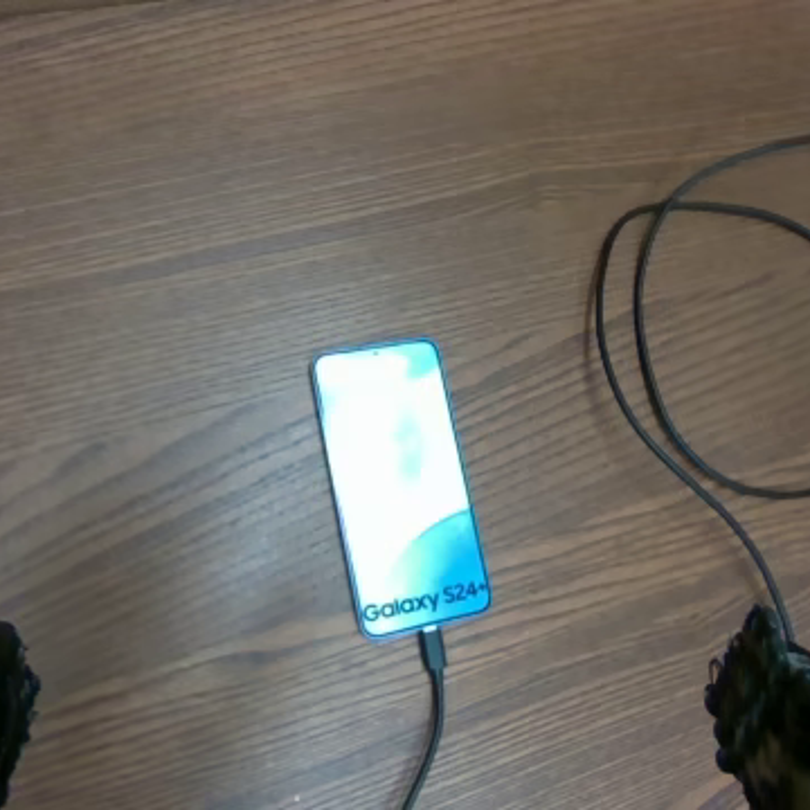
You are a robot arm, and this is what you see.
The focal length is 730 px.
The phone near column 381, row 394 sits 322mm from the gripper's fingertips.
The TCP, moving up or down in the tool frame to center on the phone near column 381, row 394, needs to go 104mm down.
